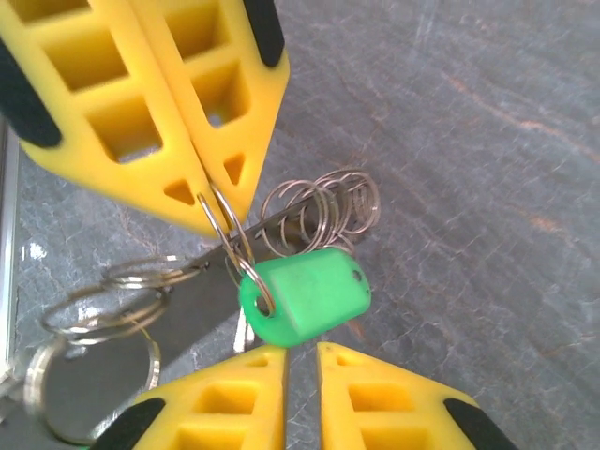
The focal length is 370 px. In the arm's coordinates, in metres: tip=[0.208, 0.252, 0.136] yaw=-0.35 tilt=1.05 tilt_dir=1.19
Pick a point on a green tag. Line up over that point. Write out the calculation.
Green tag: at (320, 288)
Where the gripper would land: (305, 359)
Error right in the picture: about 0.004 m
Error up in the picture: about 0.018 m
Picture right, in the arm's axes = (cos(yaw), sin(yaw)) = (cos(-0.35), sin(-0.35)) = (0.939, -0.343)
Picture up, in the arm's axes = (-sin(yaw), cos(yaw)) = (0.343, 0.939)
Move = error right * picture right + error up * picture up = 0.004 * (0.939, -0.343) + 0.018 * (0.343, 0.939) = (0.010, 0.016) m
New position = tip + move = (0.208, 0.252) + (0.010, 0.016) = (0.218, 0.268) m
Length of the move = sqrt(0.010^2 + 0.016^2) = 0.019 m
Lined up to begin with (within 0.02 m)? 0.019 < 0.02, so yes
